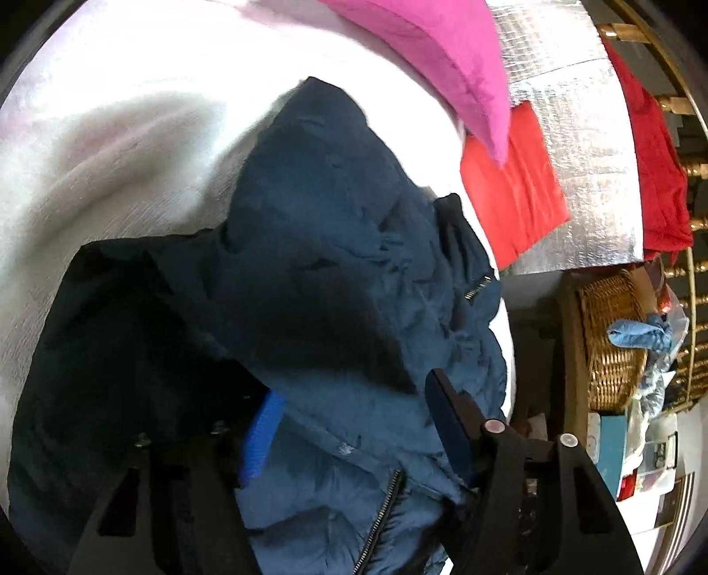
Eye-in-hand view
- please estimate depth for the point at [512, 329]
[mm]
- 1070 mm
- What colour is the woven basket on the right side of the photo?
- The woven basket is brown.
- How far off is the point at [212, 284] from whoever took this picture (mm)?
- 86 mm
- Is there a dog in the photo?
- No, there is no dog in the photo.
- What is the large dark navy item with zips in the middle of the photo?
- It is a jacket.
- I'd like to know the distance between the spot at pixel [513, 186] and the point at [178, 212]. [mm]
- 719 mm
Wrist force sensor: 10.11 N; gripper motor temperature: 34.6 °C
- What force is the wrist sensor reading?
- The wrist force sensor reads 10.11 N.
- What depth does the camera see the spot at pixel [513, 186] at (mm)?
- 560 mm
